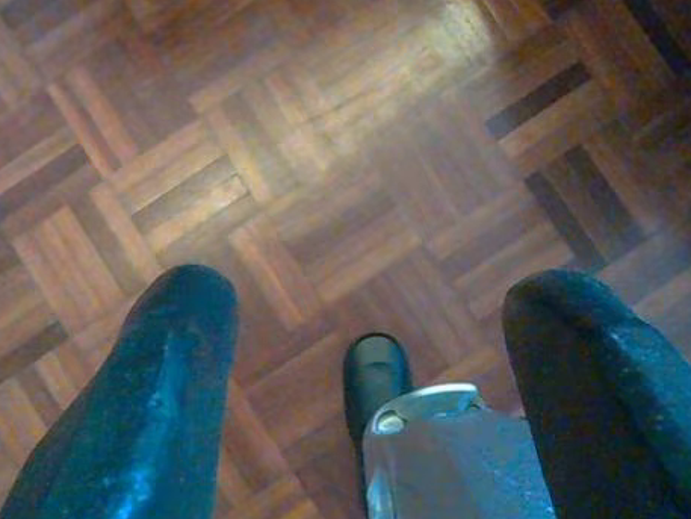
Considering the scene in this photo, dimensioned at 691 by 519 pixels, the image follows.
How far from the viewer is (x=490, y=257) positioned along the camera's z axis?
25.86 inches

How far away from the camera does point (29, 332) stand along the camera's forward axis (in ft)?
2.113

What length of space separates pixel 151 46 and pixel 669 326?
63.9 cm

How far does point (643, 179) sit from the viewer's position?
2.175ft

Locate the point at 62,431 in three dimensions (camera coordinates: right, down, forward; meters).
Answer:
(-0.029, 0.018, 0.061)

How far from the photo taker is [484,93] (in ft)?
2.182

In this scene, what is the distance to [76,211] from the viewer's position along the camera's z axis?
25.70 inches

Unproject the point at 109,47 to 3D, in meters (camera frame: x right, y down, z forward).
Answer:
(-0.263, -0.235, 0.662)

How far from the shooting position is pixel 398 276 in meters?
0.654

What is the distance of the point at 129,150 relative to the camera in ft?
2.154

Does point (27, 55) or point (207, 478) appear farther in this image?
point (27, 55)

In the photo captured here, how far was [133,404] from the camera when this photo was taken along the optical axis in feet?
0.201

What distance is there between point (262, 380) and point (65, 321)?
0.223 metres

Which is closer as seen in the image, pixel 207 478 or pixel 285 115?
pixel 207 478

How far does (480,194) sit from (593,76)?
0.181 meters

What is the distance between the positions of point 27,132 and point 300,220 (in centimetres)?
31.7

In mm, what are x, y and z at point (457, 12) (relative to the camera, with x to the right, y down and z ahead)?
(121, -271, 668)

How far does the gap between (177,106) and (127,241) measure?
0.157m

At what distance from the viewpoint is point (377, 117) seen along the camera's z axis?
662 mm

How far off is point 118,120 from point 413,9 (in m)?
0.346

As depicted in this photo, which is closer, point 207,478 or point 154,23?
point 207,478
